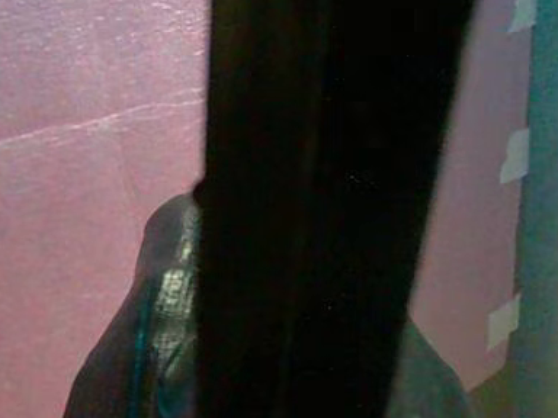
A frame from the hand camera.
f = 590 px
**which is nearer, pixel x=464, y=399 or pixel x=16, y=301
Tell me briefly.**
Going with pixel x=464, y=399.

**Checking: how far is pixel x=15, y=282 from my camera right now? [inches] Round it. Tell me briefly.**
The camera is 10 inches from pixel x=15, y=282.

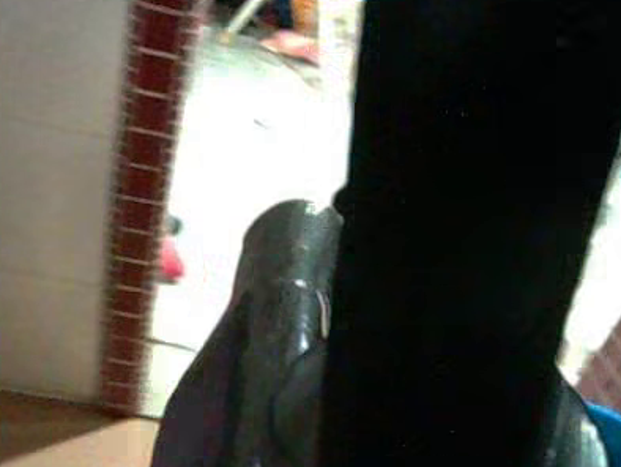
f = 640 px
**which is nearer, pixel x=131, y=21 or pixel x=620, y=365
Tell me briefly.**
Going with pixel x=131, y=21.

**Checking: how far is pixel x=22, y=463 from my camera right now? [inches] Round it. Tell me briefly.**
The camera is 37 inches from pixel x=22, y=463.

